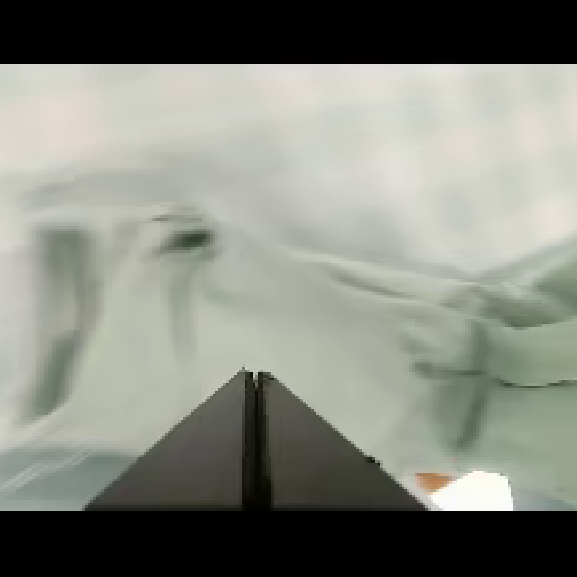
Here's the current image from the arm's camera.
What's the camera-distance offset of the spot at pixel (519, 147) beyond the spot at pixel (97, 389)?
The spot at pixel (519, 147) sits 17.6 cm further back.

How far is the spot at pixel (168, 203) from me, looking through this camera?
About 41.5 cm.

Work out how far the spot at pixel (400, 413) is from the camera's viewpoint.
It's about 49.4 cm away.

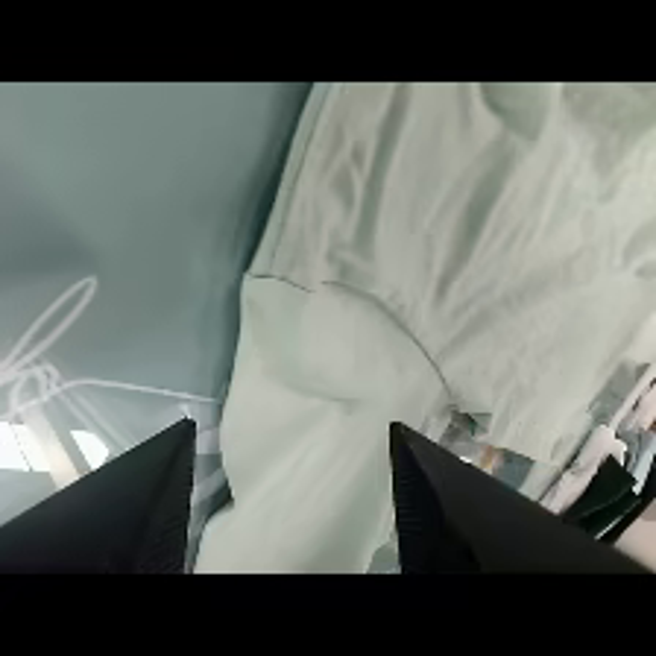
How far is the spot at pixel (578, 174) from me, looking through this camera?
About 37.4 cm.

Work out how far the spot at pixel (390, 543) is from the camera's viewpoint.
It's about 44.5 cm away.

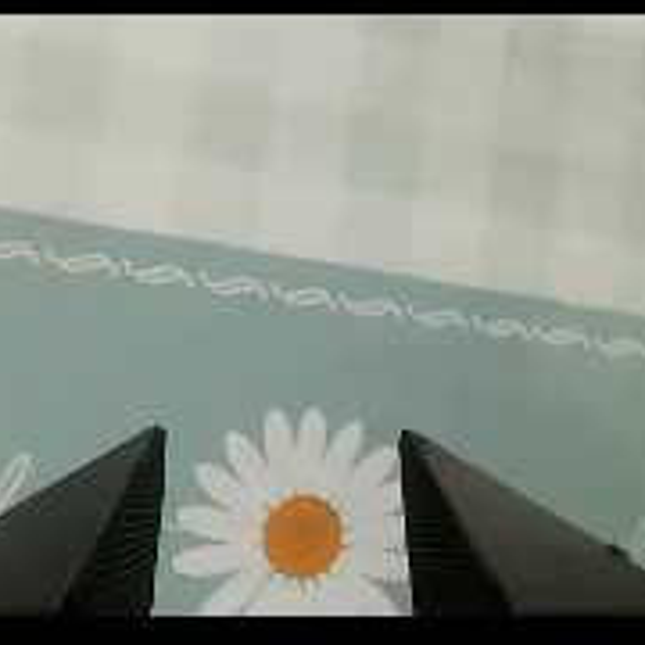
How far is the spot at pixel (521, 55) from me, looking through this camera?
About 45.6 cm.

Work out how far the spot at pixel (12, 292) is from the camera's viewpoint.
It's about 37.6 cm away.

